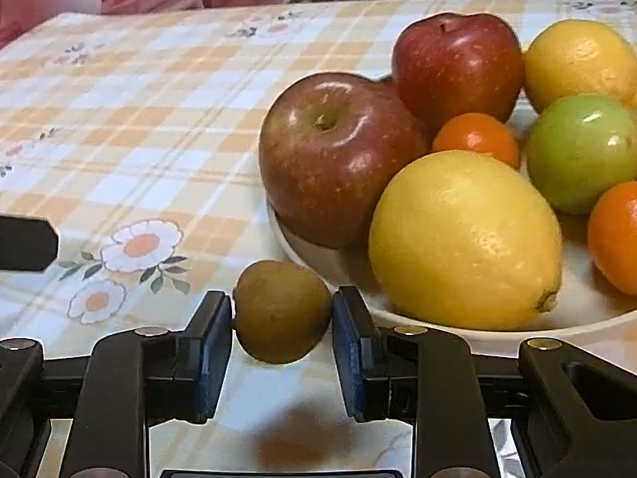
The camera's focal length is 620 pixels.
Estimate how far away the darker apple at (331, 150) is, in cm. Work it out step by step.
Actual size ≈ 6.1 cm
Opposite edges: (282, 220), (380, 84)
Size in pixels = √((380 - 282)² + (220 - 84)²) = 168 px
Distance from the camera = focal length · actual size / size in pixels = 620 · 6.1 / 168 = 22.5 cm
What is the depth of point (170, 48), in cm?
50.9
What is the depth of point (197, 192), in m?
0.308
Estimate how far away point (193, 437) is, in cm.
18.2
